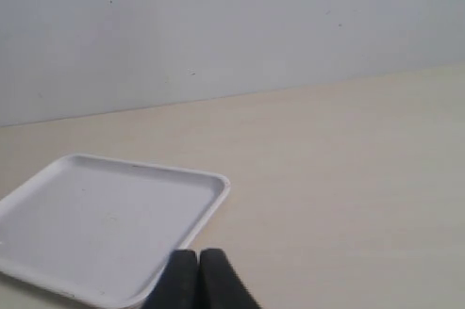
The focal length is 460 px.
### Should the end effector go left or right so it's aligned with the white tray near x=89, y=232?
Left.

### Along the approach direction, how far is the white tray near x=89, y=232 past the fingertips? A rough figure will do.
About 32 centimetres.

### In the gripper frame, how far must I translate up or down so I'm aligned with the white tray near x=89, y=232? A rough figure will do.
Down 17 centimetres.

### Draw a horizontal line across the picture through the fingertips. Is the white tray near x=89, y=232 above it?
Yes.

